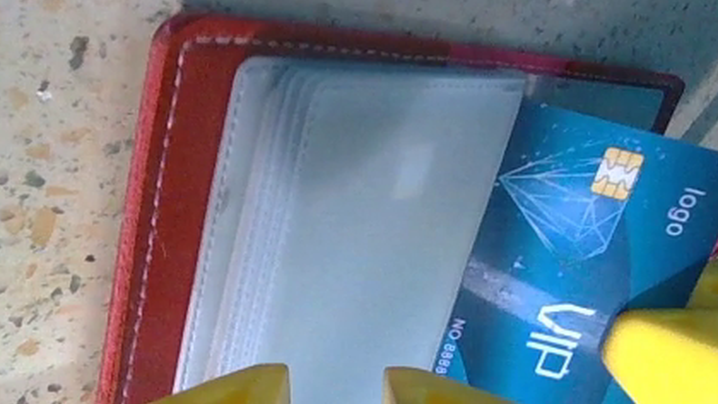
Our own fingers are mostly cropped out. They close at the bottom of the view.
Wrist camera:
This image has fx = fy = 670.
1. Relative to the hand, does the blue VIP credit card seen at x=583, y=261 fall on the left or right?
Right.
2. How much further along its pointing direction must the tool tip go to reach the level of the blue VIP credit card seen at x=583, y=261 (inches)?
~2.0 in.
